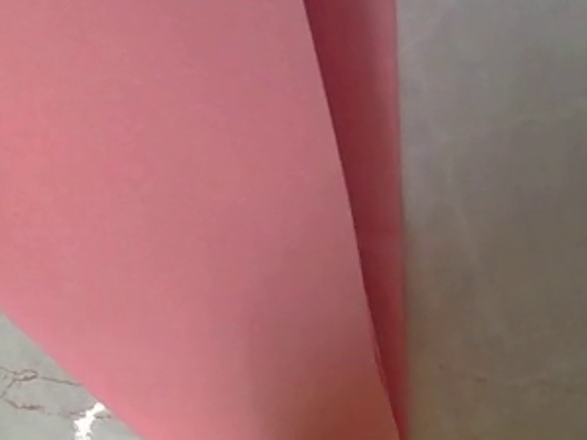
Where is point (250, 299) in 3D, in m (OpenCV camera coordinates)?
(-0.004, 0.008, 0.079)

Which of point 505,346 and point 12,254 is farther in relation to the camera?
point 12,254

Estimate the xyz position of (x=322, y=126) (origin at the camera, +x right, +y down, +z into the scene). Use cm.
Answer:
(0.3, -0.8, 6.8)

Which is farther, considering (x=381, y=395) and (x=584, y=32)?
(x=381, y=395)

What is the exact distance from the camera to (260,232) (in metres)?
0.075

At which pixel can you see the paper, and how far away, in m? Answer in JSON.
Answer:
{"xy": [132, 160], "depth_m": 0.079}

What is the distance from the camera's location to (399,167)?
6.6 centimetres

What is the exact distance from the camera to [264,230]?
0.245 feet

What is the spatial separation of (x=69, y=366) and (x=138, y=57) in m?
0.046

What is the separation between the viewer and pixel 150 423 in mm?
97

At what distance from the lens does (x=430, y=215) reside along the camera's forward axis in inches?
2.64

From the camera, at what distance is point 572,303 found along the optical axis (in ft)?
0.209

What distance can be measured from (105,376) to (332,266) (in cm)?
4.0

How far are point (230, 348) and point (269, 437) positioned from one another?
0.012 metres

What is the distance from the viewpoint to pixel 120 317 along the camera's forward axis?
0.090 meters

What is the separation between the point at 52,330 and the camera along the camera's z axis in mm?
99
